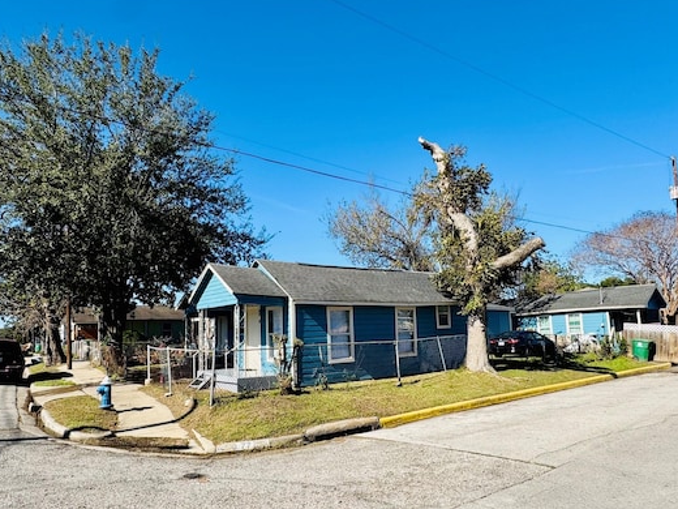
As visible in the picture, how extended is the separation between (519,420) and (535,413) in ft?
3.85

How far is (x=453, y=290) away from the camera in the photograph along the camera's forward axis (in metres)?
19.1

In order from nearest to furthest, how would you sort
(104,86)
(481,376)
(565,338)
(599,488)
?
1. (599,488)
2. (481,376)
3. (104,86)
4. (565,338)

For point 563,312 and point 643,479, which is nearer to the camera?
point 643,479

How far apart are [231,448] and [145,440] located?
5.83ft

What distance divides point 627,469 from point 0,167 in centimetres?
2044

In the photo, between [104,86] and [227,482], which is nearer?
[227,482]

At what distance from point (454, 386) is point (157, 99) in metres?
15.9

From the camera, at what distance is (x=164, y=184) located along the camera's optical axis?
2227 cm

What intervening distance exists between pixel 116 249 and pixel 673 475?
17.9 metres

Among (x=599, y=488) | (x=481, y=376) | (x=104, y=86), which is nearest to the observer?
(x=599, y=488)

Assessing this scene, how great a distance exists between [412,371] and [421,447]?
9.47 metres

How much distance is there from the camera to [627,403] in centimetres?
1301

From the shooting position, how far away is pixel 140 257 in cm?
2123

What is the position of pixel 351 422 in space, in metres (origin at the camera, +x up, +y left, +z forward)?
(-3.28, -0.24, 10.74)

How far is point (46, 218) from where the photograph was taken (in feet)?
64.9

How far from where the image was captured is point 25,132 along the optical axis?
19.2 metres

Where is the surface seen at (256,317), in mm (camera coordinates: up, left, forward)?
(-2020, 2651, 17391)

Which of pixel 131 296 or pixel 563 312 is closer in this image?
pixel 131 296

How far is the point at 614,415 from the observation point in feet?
37.4

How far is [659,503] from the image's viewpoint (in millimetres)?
5866

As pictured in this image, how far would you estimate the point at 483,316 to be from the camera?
18435mm

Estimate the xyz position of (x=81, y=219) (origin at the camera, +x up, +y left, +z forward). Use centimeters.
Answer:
(128, 954, 1986)
